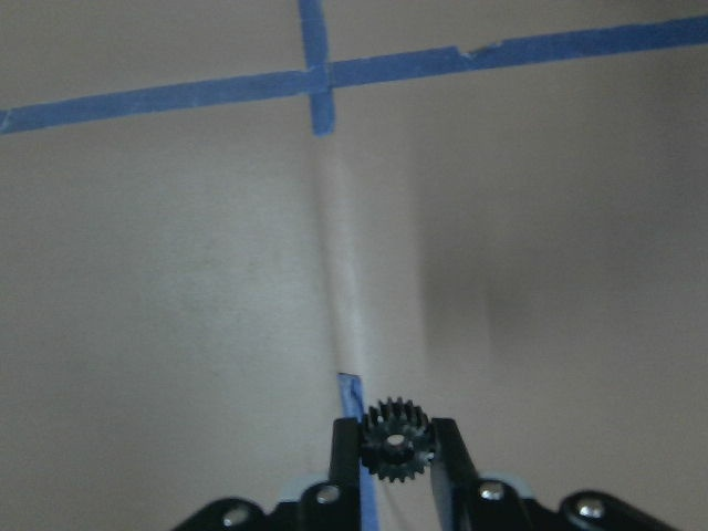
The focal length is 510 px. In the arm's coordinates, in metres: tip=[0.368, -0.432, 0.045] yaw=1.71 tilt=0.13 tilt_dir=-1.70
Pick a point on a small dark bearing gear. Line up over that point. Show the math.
Small dark bearing gear: at (399, 445)
Going straight down, the gripper lands at: (394, 450)
Error right in the image ~ 0.003 m
Error up in the image ~ 0.009 m
Image right, in the arm's axes = (cos(yaw), sin(yaw)) = (cos(1.71), sin(1.71)) = (-0.139, 0.990)
Image up, in the arm's axes = (-sin(yaw), cos(yaw)) = (-0.990, -0.139)
Move = error right * image right + error up * image up = 0.003 * (-0.139, 0.990) + 0.009 * (-0.990, -0.139) = (-0.009, 0.002) m
Goal = tip + move = (0.368, -0.432) + (-0.009, 0.002) = (0.359, -0.430) m
Length of the move = sqrt((-0.009)**2 + 0.002**2) = 0.009 m
Lined up already (within 0.02 m)? 0.009 < 0.02, so yes
